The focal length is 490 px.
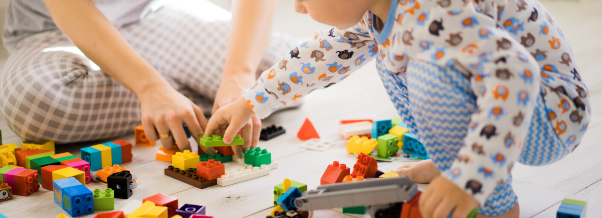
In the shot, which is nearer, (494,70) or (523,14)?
(494,70)

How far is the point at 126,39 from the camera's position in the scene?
1.50 m

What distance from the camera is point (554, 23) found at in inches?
30.5

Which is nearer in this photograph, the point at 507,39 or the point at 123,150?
the point at 507,39

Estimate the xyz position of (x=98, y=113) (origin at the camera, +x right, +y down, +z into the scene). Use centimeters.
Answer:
(-53, 1, 127)

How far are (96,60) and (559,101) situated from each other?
3.32 ft

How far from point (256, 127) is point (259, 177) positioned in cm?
14

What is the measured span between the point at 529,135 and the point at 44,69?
1.12 metres

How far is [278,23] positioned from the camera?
2.88 metres

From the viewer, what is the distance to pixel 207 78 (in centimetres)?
147

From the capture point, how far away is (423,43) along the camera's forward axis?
2.20 feet

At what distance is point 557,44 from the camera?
2.44 feet

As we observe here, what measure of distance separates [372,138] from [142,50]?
776 millimetres

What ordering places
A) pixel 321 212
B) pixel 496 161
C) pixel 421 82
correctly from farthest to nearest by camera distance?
pixel 321 212
pixel 421 82
pixel 496 161

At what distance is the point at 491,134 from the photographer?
583 millimetres

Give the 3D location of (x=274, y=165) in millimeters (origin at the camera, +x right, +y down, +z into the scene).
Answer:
(-58, 122, 1067)

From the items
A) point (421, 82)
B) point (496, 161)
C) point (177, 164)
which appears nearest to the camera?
point (496, 161)

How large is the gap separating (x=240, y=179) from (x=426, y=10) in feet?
1.68

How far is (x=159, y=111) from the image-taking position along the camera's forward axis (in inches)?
42.7

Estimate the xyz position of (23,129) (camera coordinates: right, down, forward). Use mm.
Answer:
(-666, 49, 1180)

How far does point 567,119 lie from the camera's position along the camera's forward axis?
2.38 ft

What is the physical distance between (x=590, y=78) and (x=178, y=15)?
1.51m

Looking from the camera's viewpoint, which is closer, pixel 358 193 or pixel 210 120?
pixel 358 193
